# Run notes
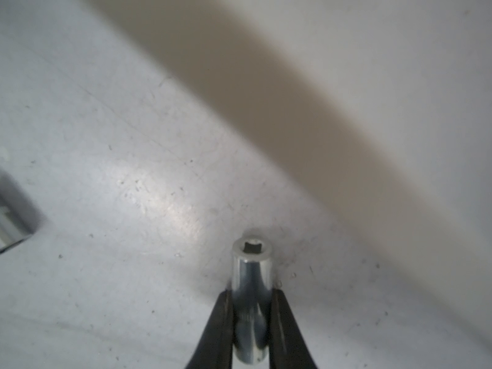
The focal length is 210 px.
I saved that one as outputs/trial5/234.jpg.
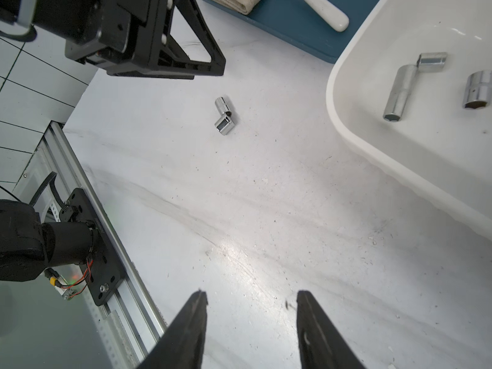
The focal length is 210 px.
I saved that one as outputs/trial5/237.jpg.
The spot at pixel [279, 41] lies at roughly 278 millimetres from the camera.
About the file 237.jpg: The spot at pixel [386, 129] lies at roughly 207 millimetres from the camera.
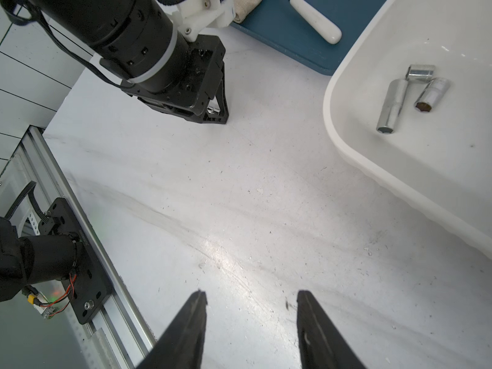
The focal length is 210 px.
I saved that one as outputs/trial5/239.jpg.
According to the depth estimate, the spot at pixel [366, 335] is 190 millimetres from the camera.
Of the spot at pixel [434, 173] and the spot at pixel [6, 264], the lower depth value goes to the spot at pixel [434, 173].
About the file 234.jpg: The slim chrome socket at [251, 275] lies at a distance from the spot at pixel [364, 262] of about 52 millimetres.
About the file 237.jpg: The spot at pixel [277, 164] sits 251 millimetres from the camera.
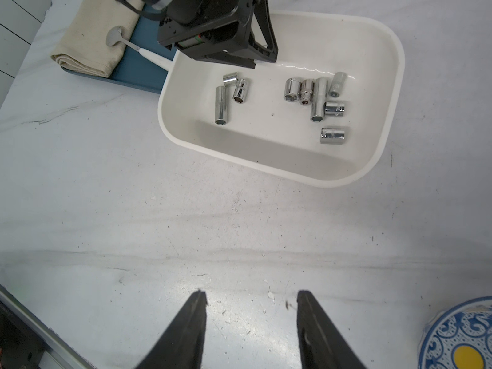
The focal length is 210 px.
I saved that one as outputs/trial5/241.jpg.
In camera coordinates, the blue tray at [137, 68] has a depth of 363 millimetres.
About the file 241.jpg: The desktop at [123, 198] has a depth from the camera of 321 millimetres.
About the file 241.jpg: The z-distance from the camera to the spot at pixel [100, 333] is 290 millimetres.
